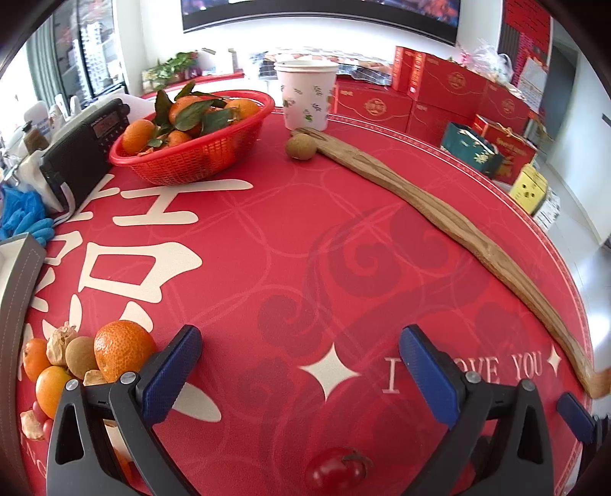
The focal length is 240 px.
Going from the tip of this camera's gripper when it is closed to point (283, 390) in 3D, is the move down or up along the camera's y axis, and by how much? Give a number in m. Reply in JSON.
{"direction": "down", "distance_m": 0.026}

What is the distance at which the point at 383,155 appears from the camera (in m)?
0.218

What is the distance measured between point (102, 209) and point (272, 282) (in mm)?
207

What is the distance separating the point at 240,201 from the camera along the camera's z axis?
17.2 centimetres

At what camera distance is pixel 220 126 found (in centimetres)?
15.5

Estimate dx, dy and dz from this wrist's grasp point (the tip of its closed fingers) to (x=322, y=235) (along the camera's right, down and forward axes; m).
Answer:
(0.015, -0.051, 0.021)

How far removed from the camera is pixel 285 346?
111 mm

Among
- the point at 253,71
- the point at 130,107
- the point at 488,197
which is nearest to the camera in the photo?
the point at 488,197

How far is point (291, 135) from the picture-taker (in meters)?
0.226

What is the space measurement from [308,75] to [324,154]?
0.090 meters

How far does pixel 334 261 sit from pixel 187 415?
12.0 centimetres

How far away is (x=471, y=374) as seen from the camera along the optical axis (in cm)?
6.2

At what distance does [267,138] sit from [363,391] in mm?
250

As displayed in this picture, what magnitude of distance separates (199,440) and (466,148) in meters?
1.214

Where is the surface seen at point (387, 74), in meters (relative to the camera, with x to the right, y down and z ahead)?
(0.504, -1.077, 0.970)

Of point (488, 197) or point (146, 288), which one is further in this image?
point (488, 197)

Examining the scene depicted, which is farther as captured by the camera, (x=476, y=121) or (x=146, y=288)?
(x=476, y=121)

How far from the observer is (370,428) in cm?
8.6

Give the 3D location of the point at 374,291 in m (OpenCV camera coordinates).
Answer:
(0.043, 0.018, 0.128)

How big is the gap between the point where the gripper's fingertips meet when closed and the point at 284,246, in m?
0.047

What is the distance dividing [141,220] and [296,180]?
13.7 cm

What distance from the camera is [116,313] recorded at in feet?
0.381

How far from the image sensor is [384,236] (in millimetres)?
152

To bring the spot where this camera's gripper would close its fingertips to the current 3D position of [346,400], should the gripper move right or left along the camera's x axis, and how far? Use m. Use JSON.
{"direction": "right", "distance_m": 0.022}

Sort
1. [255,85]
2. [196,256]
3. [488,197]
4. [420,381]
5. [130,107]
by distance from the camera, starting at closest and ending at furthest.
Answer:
1. [420,381]
2. [196,256]
3. [488,197]
4. [130,107]
5. [255,85]

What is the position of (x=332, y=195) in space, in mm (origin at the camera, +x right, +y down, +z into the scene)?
(25, -50, 175)

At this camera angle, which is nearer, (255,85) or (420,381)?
(420,381)
